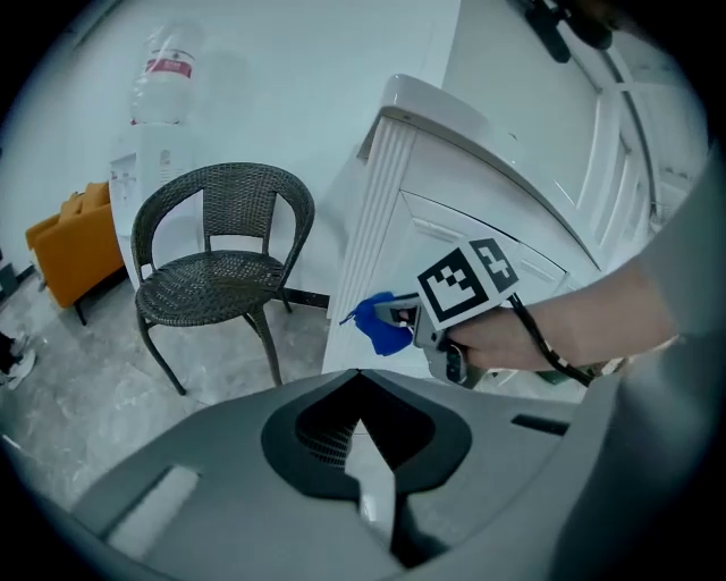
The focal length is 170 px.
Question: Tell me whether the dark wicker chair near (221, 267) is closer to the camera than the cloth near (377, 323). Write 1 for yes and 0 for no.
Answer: 0

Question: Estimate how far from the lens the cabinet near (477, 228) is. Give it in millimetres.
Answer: 263mm or so.

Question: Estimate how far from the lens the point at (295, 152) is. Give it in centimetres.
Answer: Estimated at 54.6cm.

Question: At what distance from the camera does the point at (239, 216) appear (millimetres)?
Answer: 515mm or so.

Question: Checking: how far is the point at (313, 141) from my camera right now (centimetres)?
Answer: Roughly 53.1cm.

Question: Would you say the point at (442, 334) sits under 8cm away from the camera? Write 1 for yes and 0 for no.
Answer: 0

